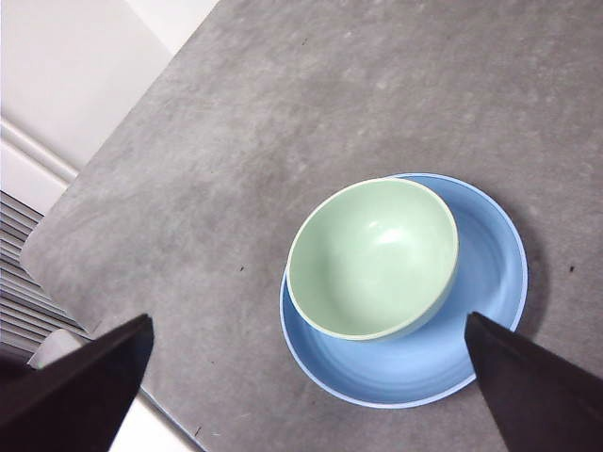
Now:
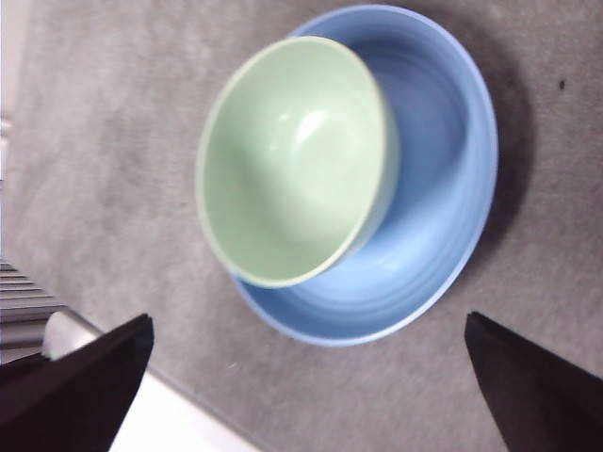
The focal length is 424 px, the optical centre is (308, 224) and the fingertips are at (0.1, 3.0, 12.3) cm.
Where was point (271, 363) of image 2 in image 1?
[286, 420]
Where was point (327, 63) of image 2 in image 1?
[419, 201]
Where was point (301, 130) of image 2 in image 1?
[380, 238]
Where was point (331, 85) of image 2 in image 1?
[415, 216]
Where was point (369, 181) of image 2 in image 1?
[433, 288]
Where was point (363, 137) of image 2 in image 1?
[426, 259]
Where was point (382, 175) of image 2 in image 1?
[445, 286]
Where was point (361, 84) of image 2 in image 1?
[440, 222]
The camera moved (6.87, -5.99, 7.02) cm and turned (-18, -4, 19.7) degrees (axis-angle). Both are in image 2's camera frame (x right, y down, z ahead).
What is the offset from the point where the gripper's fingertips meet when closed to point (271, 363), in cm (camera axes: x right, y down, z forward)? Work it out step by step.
Same point in image 1: (286, 420)
Lens distortion: small
Corrected for the turn = (286, 420) rotated by (18, 4, -19.7) degrees = (356, 269)
Parallax in y = 269 − 363 = -94 px
Pixels from centre = 269 − 224 = 45 px
Depth = (focal length × move down − pixels from centre × move ahead) / parallax = (424 × (-5.99) − 45 × 7.02) / (-94) = (-2539.76 − 315.9) / (-94) = -2855.66 / (-94) = 30.4 cm
Right of the camera = (x − centre x) × depth / focal length = (271 − 308) × 30.4 / 424 = -2.7 cm
Down from the camera = (y − centre y) × depth / focal length = (363 − 224) × 30.4 / 424 = 10.0 cm
Offset = (right, down, depth) − fingertips = (-2.7, 10.0, 30.4) − (0.1, 3.0, 12.3) = (-2.8, 7.0, 18.1) cm
Between the fingers? no
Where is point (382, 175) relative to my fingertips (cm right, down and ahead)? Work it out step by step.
Same point in image 1: (445, 286)
Lens distortion: small
Corrected for the turn = (445, 286) rotated by (18, 4, -19.7) degrees = (472, 96)
Parallax in x = 472 − 382 = 90 px
Pixels from centre = 472 − 308 = 164 px
Depth = (focal length × move right − pixels from centre × move ahead) / parallax = (424 × 6.87 − 164 × 7.02) / 90 = (2912.88 − 1151.28) / 90 = 1761.6 / 90 = 19.6 cm
Right of the camera = (x − centre x) × depth / focal length = (382 − 308) × 19.6 / 424 = 3.4 cm
Down from the camera = (y − centre y) × depth / focal length = (175 − 224) × 19.6 / 424 = -2.3 cm
Offset = (right, down, depth) − fingertips = (3.4, -2.3, 19.6) − (0.1, 3.0, 12.3) = (3.3, -5.3, 7.3) cm
Between the fingers? no
